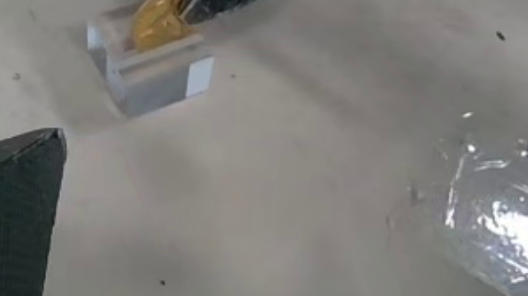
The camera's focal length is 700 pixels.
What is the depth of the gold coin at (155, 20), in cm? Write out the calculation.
Physical span: about 1.5 cm
Edge pixels: (132, 28), (179, 13)
Span in pixels = sqrt((179 - 132)^2 + (28 - 13)^2) = 49 px
Distance from the camera = focal length * physical span / span in pixels = 700 * 1.5 / 49 = 21.4 cm
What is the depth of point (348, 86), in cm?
23.3
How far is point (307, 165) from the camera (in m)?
0.213
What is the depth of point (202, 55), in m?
0.215
